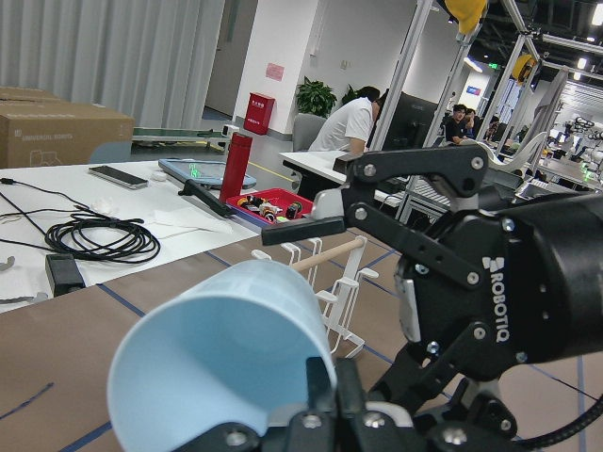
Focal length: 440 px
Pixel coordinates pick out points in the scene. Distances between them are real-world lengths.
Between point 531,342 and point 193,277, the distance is 661 millimetres.
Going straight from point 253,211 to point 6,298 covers 710 millimetres.
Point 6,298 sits 709 millimetres from the camera.
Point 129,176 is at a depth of 1343 millimetres.
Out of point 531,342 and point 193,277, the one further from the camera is point 193,277.
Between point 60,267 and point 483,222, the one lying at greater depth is point 60,267.
